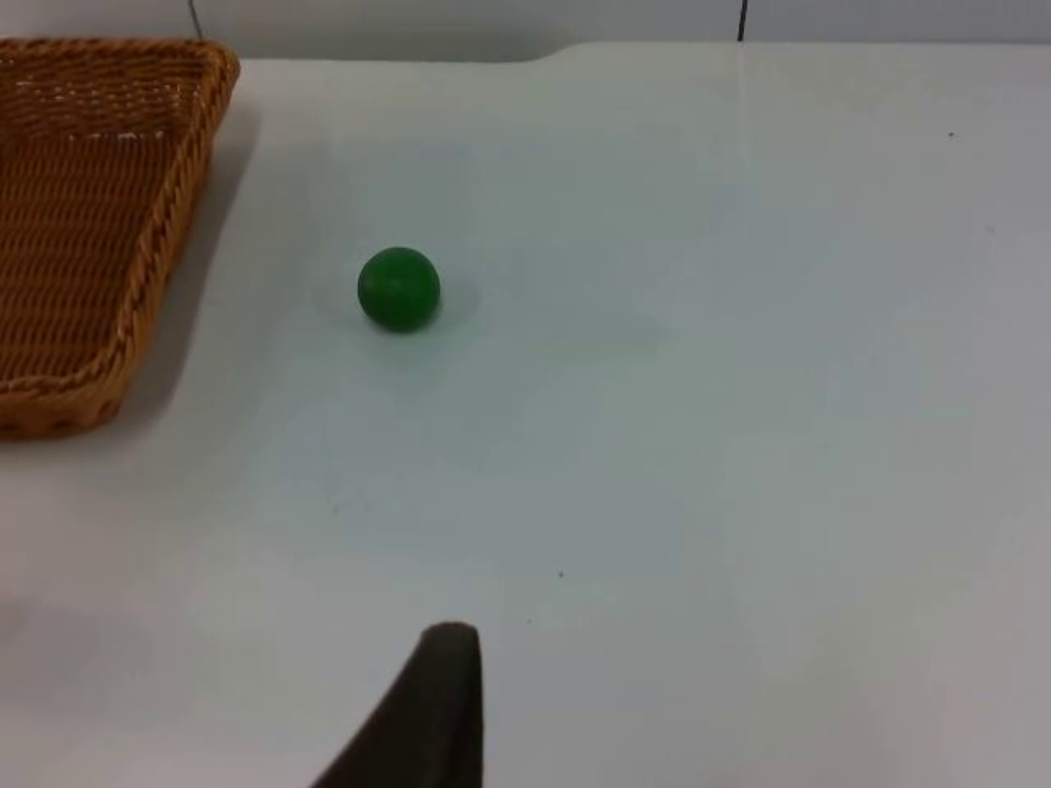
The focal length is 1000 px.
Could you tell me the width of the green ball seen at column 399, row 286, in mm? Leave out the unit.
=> 43
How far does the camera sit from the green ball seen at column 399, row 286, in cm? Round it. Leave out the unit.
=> 53
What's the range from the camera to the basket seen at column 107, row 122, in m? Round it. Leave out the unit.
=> 0.65
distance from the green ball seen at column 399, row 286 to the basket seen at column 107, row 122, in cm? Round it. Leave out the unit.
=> 26
